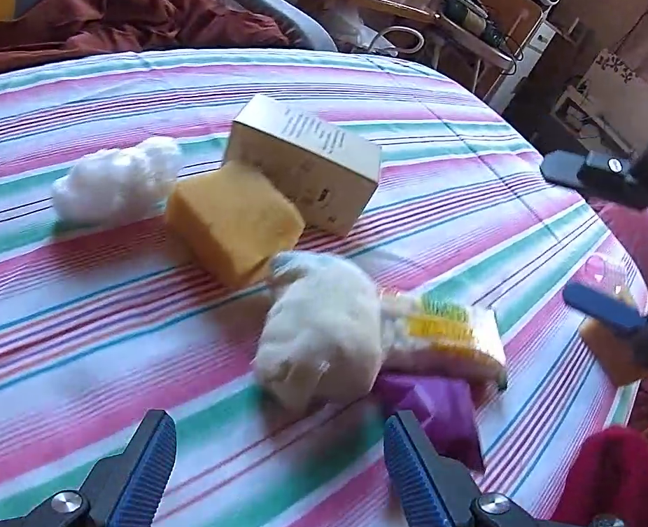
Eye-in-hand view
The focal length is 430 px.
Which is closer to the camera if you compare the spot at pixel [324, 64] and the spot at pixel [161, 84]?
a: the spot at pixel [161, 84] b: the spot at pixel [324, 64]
a: the spot at pixel [161, 84]
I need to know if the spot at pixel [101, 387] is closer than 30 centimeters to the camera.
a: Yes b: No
a: Yes
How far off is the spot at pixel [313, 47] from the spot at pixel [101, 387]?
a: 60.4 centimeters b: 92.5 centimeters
a: 60.4 centimeters
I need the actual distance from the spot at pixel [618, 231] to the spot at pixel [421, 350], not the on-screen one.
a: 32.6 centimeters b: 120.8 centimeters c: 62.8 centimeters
c: 62.8 centimeters
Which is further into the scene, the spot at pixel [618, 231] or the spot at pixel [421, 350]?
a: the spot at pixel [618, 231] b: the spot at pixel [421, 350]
a: the spot at pixel [618, 231]
